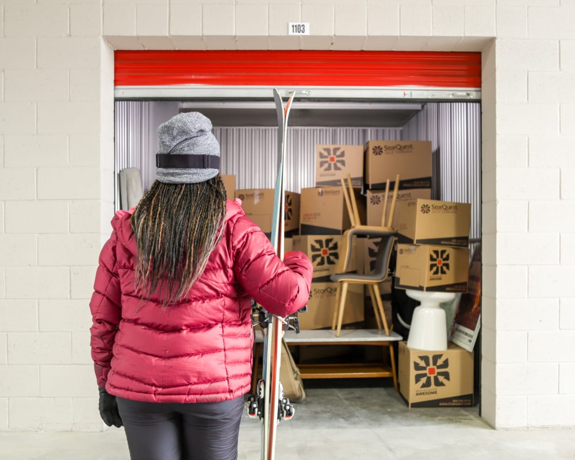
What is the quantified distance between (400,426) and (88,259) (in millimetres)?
2145

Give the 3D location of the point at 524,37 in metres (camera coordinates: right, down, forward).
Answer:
(1.42, -1.15, 3.03)

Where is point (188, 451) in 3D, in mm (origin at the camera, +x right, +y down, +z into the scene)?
(-257, 574, 1311)

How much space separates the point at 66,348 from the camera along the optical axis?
2988mm

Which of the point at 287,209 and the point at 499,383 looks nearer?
the point at 499,383

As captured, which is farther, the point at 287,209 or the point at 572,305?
the point at 287,209

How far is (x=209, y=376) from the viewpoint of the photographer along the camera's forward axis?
1254mm

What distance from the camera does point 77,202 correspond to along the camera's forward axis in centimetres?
299

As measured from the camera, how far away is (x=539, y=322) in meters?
3.02

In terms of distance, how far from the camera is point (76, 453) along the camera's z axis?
267 cm

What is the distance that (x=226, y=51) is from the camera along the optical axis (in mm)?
3176

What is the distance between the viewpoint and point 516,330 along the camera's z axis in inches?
119

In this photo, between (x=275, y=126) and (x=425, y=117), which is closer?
(x=425, y=117)

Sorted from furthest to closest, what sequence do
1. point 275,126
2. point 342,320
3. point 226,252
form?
point 275,126
point 342,320
point 226,252

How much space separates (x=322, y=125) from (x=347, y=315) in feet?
12.7

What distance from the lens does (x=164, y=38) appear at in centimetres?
301

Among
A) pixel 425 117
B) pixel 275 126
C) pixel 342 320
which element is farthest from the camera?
pixel 275 126

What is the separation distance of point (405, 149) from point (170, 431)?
375 cm

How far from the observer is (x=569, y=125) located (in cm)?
304

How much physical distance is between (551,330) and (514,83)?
150cm

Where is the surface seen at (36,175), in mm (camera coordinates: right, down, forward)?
(-1489, -326, 3000)

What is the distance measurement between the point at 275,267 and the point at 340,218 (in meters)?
3.24

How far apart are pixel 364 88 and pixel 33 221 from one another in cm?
218
